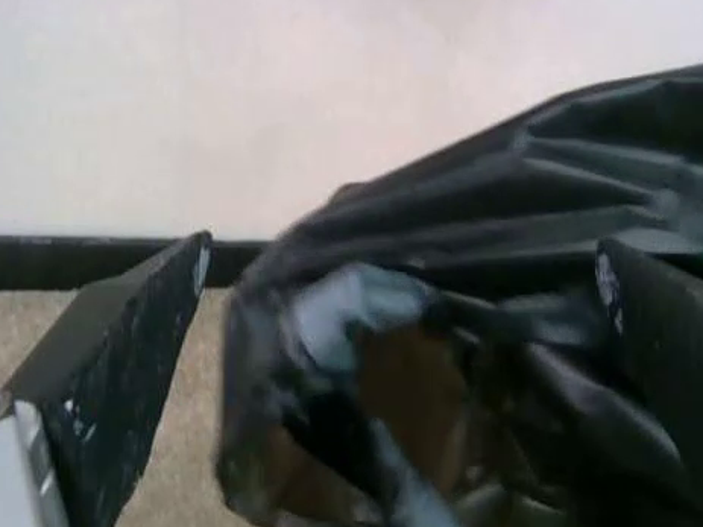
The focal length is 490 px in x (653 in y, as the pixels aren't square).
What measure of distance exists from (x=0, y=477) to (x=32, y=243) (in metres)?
0.587

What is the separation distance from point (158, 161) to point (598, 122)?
19.80 inches

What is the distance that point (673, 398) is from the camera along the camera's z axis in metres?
0.096

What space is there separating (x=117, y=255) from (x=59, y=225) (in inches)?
2.56

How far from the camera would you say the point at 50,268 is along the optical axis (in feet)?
1.870

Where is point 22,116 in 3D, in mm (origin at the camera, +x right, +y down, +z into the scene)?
(-338, -114, 508)

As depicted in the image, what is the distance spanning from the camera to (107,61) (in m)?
0.502

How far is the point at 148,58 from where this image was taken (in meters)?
0.509

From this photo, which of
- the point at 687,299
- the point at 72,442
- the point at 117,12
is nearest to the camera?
the point at 72,442

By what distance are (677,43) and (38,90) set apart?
748mm

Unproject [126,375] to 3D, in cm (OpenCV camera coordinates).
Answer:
(-3.9, 1.5, 8.7)

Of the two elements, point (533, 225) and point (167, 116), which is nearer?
point (533, 225)

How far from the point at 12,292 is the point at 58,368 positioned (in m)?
0.600

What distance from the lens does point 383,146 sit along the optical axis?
599 mm

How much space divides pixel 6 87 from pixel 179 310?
1.684ft

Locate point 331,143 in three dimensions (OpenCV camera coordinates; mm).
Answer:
(-22, -106, 584)

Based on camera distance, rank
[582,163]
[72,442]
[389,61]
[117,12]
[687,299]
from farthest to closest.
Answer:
[389,61] > [117,12] > [582,163] > [687,299] > [72,442]

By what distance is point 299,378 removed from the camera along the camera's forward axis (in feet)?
0.530

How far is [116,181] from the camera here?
1.816 feet

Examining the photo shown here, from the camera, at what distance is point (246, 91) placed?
54.2 centimetres

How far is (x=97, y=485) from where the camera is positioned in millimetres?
78

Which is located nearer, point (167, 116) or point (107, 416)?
point (107, 416)

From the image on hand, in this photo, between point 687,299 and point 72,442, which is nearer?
point 72,442
